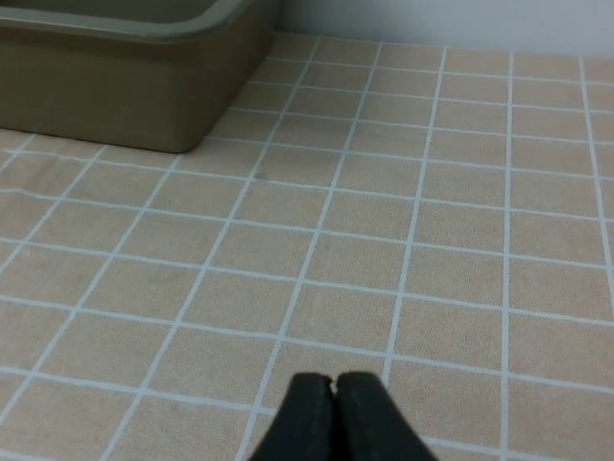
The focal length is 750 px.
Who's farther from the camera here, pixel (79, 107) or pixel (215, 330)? Pixel (79, 107)
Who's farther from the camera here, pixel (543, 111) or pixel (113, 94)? Pixel (543, 111)
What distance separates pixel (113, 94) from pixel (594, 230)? 269 mm
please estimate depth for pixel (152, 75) 399 mm
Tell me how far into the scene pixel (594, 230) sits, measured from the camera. 395 mm
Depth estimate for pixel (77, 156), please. 443 mm
